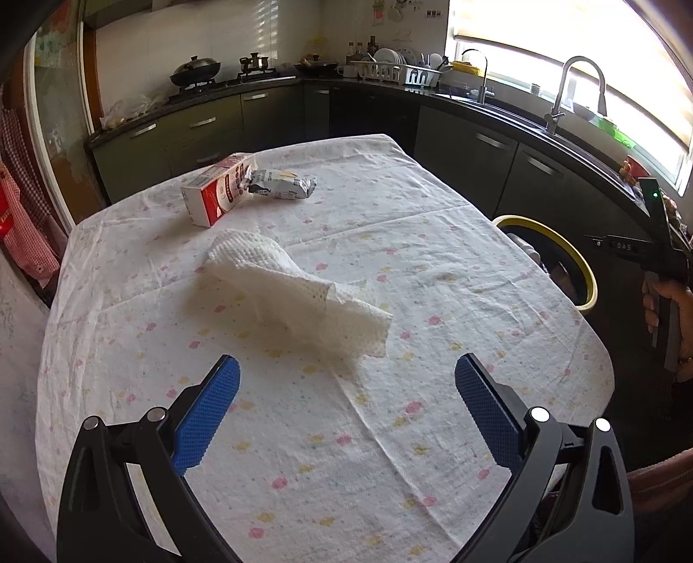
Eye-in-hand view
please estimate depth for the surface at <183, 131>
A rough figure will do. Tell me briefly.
The surface at <183, 131> is at a depth of 1.03 m.

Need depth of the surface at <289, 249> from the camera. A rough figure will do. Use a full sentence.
Seen from the camera, the surface at <289, 249> lies at a depth of 0.25 m.

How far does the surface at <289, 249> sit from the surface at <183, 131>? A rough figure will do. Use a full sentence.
Measured in 3D, the distance from the surface at <183, 131> to the surface at <289, 249> is 1.35 m.

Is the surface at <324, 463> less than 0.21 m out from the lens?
Yep

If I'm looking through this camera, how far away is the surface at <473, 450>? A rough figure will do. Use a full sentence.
The photo places the surface at <473, 450> at a depth of 0.13 m.

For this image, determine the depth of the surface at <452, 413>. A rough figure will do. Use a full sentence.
In camera coordinates, the surface at <452, 413> has a depth of 0.15 m.

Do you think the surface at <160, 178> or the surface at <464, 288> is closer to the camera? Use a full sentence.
Between the surface at <160, 178> and the surface at <464, 288>, the one more in the foreground is the surface at <464, 288>.

